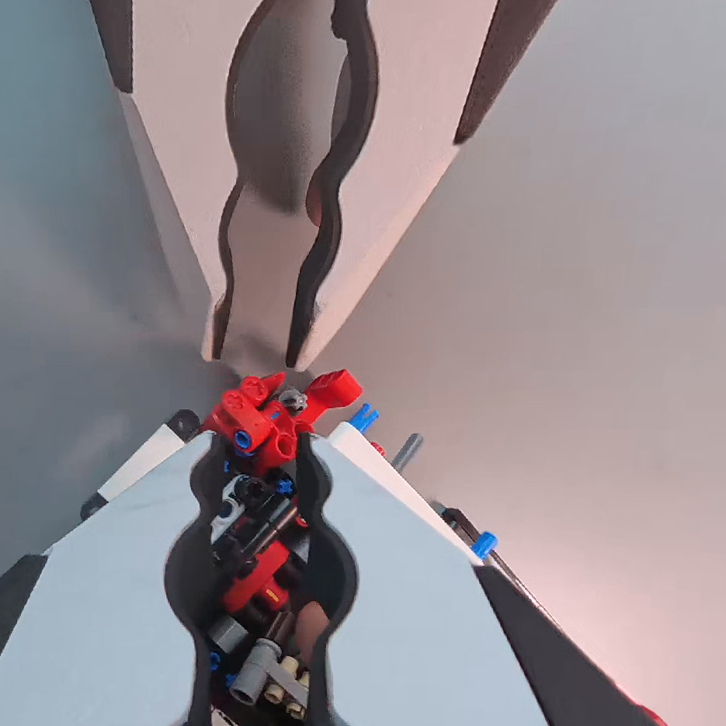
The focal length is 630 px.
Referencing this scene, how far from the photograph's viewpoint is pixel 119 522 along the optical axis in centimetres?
9.4

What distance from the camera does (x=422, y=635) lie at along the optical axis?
7.8 cm

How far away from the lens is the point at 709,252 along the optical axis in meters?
0.275

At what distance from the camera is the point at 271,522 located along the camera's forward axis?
15.2 centimetres

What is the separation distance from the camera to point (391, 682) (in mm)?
70

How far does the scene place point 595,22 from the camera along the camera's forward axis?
26.0cm

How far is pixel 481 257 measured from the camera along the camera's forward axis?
23.1 centimetres

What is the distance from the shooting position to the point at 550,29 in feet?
0.824
